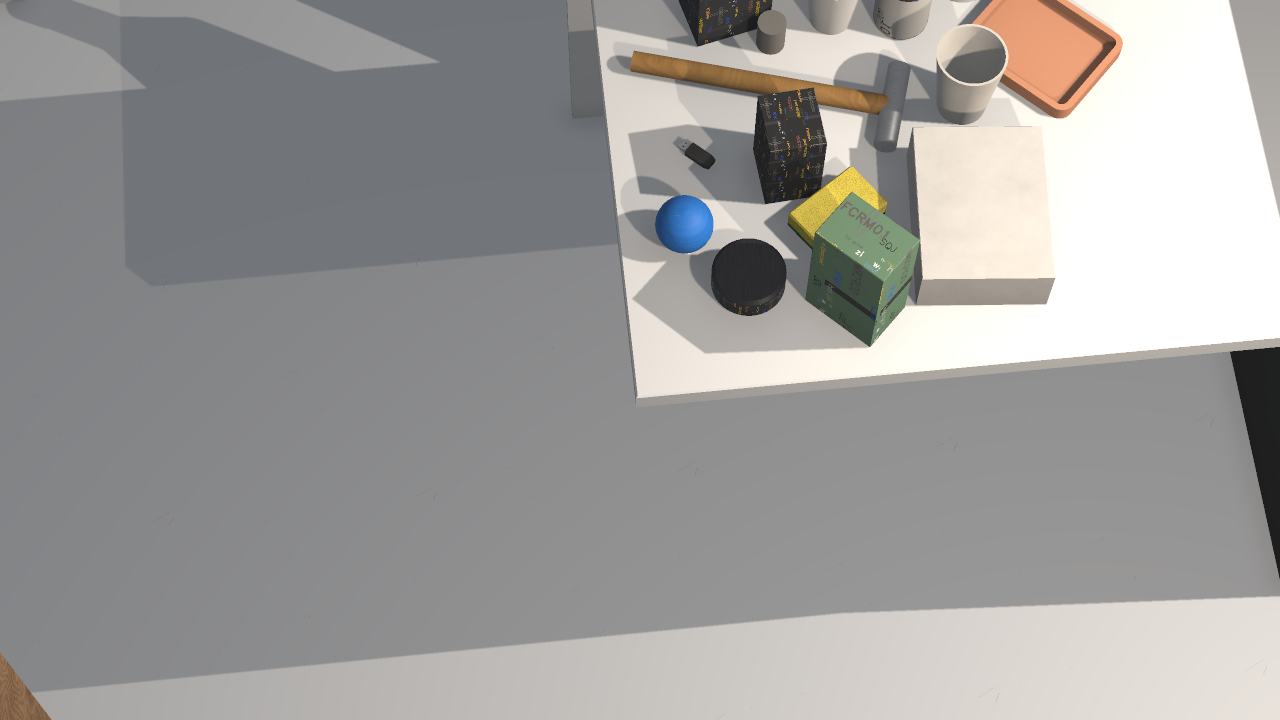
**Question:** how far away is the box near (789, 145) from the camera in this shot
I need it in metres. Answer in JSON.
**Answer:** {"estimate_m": 2.8}

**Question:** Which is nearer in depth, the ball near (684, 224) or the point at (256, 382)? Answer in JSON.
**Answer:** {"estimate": "ball near (684, 224)"}

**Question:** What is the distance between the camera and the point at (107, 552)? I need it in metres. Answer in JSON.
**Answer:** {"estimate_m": 3.7}

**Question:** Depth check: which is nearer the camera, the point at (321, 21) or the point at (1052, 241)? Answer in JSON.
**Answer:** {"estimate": "point at (1052, 241)"}

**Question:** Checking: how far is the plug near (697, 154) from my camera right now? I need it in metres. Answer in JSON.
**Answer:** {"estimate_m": 2.9}

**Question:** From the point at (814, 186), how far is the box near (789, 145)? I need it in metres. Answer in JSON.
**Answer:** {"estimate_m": 0.1}

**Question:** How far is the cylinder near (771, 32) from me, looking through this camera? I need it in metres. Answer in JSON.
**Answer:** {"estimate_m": 3.0}

